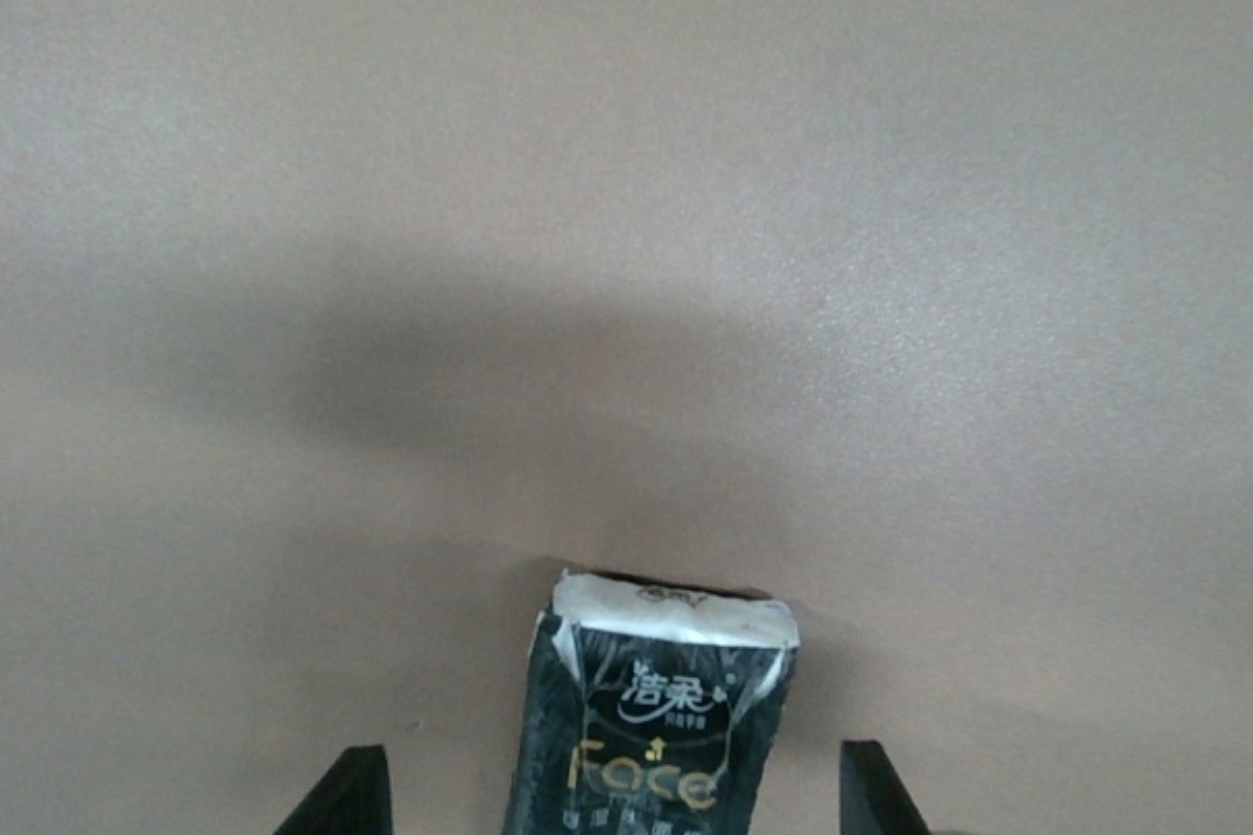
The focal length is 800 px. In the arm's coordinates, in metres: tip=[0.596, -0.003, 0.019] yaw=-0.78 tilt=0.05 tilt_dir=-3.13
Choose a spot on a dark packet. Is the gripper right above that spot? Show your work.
Dark packet: pixel (645, 775)
Where the gripper would land: (615, 761)
Gap right in the picture ≈ 0.006 m
Gap up in the picture ≈ -0.001 m
Picture right, in the arm's axes = (cos(yaw), sin(yaw)) = (cos(-0.78), sin(-0.78)) = (0.711, -0.703)
Picture up, in the arm's axes = (-sin(yaw), cos(yaw)) = (0.703, 0.711)
Move = gap right × picture right + gap up × picture up = 0.006 × (0.711, -0.703) + (-0.001) × (0.703, 0.711) = (0.004, -0.005) m
Target = tip + move = (0.596, -0.003) + (0.004, -0.005) = (0.600, -0.008) m
Length of the move = √(0.004² + (-0.005)²) = 0.006 m
Lined up (within 0.02 m)? 0.006 < 0.02, so yes
